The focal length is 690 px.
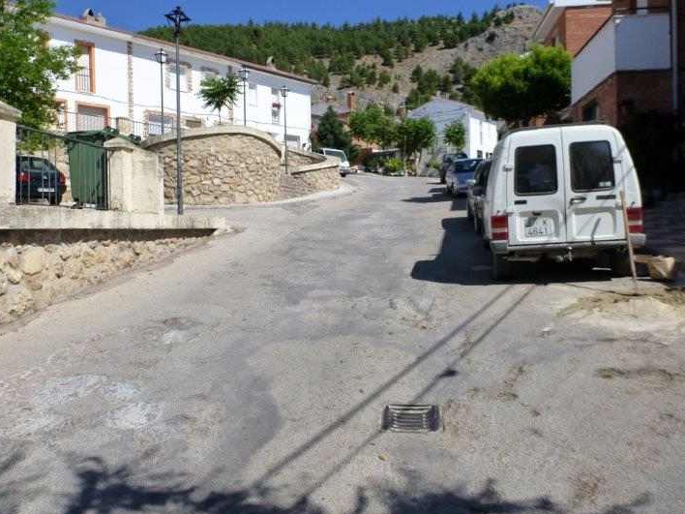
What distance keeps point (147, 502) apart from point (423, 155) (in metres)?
60.8

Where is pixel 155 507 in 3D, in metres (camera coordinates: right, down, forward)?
(-1.09, 1.46, 4.02)

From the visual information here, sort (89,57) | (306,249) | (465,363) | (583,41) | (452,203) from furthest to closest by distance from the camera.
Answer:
(89,57) → (583,41) → (452,203) → (306,249) → (465,363)

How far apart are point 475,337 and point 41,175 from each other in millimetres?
5506

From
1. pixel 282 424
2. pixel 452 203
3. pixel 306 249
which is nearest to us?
pixel 282 424

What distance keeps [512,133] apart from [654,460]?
229 inches

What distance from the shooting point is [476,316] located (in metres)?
7.73

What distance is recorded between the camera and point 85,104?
3360 cm

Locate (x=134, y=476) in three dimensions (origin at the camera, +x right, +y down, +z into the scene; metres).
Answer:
(-1.33, 1.41, 4.42)

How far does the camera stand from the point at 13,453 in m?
4.80

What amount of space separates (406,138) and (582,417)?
183ft

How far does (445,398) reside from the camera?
5.41m

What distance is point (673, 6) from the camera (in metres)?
15.4

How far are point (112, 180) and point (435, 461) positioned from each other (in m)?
7.47

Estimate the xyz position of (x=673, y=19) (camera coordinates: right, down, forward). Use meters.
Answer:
(7.49, -5.36, 15.52)

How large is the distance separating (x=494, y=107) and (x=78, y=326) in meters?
22.4

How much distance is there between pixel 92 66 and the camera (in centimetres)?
3381

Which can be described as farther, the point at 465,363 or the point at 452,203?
the point at 452,203

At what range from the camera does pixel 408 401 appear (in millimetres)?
5384

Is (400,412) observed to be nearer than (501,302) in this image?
Yes

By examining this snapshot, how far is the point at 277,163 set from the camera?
2583 centimetres

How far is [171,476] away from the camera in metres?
4.39

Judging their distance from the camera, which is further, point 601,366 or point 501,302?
point 501,302
